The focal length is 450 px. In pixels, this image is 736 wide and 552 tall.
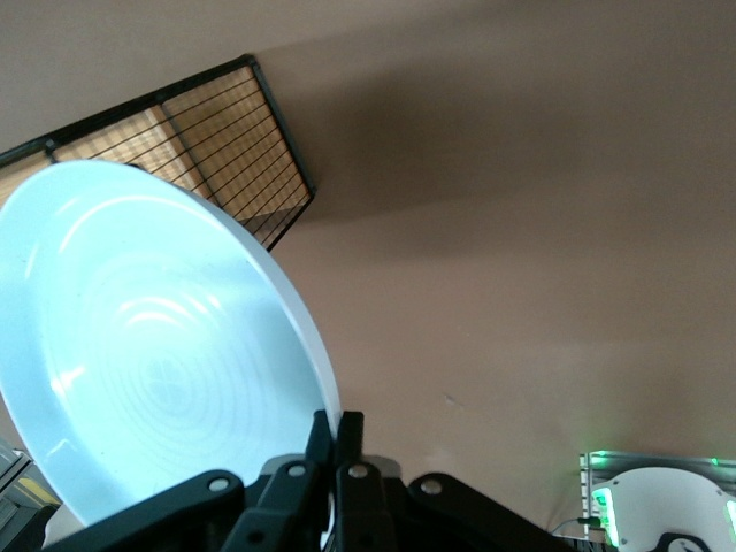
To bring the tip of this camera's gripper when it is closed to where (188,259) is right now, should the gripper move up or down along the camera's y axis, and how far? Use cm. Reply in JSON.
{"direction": "up", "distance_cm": 6.7}

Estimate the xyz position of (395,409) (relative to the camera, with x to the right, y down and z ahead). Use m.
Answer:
(0.039, 0.213, 0.716)

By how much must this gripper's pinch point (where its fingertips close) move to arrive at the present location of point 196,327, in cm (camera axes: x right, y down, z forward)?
(-5.8, -4.0, 1.1)

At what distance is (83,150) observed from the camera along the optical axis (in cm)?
27.2

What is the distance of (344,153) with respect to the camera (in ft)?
1.55

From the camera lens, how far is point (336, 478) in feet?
0.38

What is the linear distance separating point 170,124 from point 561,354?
1.622 ft

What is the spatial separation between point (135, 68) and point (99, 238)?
0.40 meters

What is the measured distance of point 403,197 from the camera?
1.587 ft

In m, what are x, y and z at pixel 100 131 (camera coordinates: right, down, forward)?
(-0.174, -0.094, 0.285)

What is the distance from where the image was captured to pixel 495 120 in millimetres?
410

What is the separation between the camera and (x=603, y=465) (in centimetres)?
65.1

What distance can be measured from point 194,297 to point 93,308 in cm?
5.7

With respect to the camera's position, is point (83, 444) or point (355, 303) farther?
point (355, 303)

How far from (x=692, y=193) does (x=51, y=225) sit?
1.569 ft

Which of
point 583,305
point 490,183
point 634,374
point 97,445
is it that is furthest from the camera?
point 634,374

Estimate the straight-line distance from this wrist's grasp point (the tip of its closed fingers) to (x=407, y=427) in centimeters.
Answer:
60.6

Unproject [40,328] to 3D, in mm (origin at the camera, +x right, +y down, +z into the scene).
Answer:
(-151, 23, 201)

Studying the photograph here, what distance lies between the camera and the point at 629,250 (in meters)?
0.45

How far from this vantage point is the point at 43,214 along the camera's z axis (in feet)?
0.55

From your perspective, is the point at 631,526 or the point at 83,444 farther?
the point at 631,526

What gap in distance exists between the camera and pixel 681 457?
60.7 centimetres

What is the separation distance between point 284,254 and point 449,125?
0.27 meters

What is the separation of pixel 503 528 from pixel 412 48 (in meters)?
0.39

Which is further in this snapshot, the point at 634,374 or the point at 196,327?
the point at 634,374

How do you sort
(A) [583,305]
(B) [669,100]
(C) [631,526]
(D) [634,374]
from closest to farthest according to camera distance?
1. (B) [669,100]
2. (A) [583,305]
3. (D) [634,374]
4. (C) [631,526]

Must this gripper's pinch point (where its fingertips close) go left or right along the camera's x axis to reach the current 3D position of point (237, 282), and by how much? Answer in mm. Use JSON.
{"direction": "left", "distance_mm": 36}
